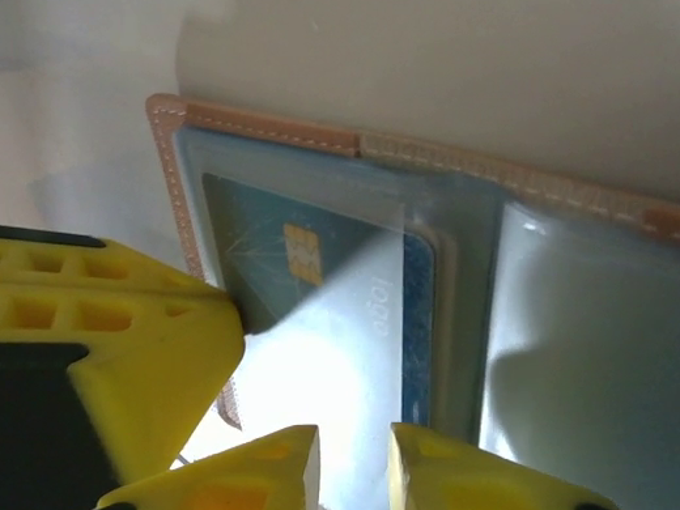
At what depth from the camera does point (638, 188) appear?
0.061 metres

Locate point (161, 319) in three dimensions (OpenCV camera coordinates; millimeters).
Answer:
(-37, 13, 106)

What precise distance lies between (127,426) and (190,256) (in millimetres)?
54

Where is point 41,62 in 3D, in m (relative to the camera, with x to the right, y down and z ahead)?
(-0.089, -0.058, 0.155)

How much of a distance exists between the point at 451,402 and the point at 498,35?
2.34 inches

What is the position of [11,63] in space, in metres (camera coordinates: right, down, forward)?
(-0.108, -0.063, 0.170)

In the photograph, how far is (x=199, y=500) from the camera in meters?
0.069

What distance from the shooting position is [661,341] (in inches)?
2.49

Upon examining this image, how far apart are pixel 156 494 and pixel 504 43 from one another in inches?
2.85

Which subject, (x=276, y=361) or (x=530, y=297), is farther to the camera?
(x=276, y=361)

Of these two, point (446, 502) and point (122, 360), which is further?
point (122, 360)

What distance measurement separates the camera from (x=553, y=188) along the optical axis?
0.068 metres

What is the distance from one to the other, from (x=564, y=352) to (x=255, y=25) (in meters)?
0.074

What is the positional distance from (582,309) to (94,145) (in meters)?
0.143

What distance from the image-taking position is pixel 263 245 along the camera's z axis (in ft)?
0.348

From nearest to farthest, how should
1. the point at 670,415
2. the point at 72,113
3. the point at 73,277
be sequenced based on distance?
1. the point at 670,415
2. the point at 73,277
3. the point at 72,113

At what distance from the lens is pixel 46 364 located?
8.3cm

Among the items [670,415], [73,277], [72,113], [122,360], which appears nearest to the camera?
[670,415]

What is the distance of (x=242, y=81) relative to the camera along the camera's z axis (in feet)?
0.326

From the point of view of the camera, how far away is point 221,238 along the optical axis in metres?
0.116

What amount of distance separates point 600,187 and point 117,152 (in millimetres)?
129

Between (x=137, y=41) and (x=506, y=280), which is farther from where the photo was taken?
(x=137, y=41)

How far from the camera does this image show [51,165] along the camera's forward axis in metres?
0.186
